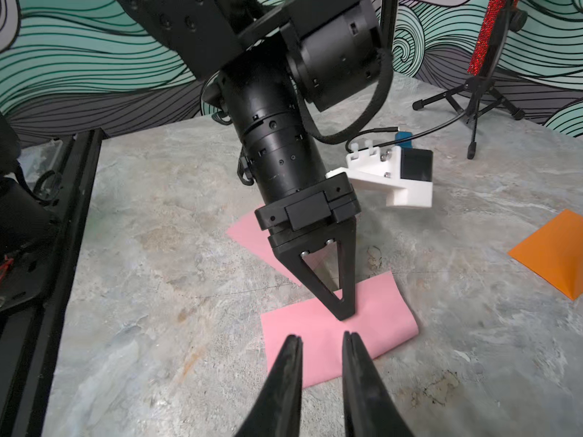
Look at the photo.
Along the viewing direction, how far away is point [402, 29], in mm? 637 millimeters
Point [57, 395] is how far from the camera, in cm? 21.2 centimeters
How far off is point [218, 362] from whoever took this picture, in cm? 20.5 centimeters
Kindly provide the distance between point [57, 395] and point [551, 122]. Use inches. 28.9 inches
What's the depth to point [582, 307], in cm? 18.3 centimeters
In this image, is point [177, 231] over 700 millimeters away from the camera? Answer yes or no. no
